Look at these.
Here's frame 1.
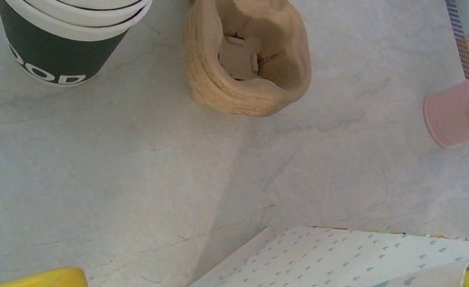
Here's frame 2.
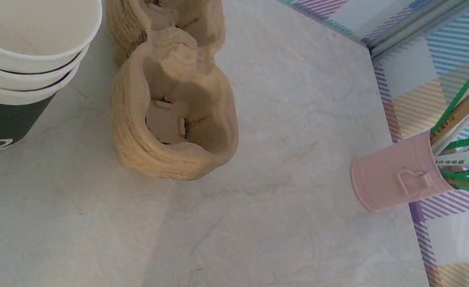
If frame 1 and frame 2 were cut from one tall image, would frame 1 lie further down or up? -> down
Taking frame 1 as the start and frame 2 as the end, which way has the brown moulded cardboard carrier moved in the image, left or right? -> left
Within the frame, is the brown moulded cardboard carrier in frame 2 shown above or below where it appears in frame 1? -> below
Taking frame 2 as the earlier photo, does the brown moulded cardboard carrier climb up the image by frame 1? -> yes
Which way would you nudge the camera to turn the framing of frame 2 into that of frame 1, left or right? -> left
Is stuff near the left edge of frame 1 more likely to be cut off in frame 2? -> yes
